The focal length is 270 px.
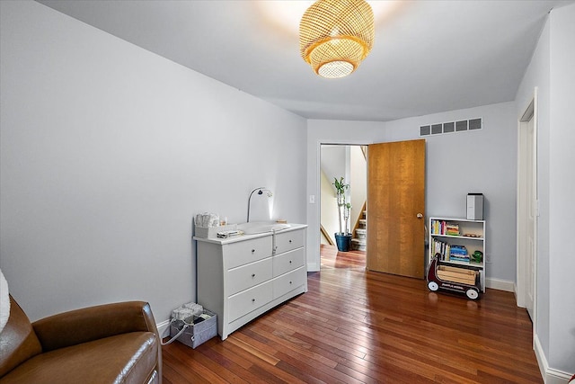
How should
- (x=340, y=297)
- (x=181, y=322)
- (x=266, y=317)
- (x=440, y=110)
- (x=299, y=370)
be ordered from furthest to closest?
(x=440, y=110)
(x=340, y=297)
(x=266, y=317)
(x=181, y=322)
(x=299, y=370)

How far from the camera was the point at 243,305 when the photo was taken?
250 cm

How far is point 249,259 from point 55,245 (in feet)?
4.69

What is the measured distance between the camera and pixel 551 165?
1728 mm

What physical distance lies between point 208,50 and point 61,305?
212cm

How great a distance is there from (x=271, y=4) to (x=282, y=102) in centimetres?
184

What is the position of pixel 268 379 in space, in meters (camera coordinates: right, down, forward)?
(-0.13, 1.26, 1.83)

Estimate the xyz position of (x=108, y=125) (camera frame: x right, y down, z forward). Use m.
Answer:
(-1.31, -0.49, 2.00)

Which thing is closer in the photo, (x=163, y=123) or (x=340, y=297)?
(x=163, y=123)

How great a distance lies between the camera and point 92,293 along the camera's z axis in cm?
191

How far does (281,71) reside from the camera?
2.62 metres

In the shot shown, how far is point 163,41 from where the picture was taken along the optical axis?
211 cm

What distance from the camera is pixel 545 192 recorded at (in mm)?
1812

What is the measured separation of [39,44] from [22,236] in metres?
1.18

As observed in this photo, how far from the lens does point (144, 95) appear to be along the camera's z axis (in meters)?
2.22

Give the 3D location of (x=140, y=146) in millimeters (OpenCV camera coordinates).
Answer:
(-1181, -368, 2193)

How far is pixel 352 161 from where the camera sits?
621cm

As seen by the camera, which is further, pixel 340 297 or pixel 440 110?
pixel 440 110

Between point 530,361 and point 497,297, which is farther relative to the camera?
point 497,297

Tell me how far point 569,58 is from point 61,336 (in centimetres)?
338

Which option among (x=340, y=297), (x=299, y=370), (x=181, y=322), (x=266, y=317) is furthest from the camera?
(x=340, y=297)

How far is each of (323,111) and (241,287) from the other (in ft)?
8.53

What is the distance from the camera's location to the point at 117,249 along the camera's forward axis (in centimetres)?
204
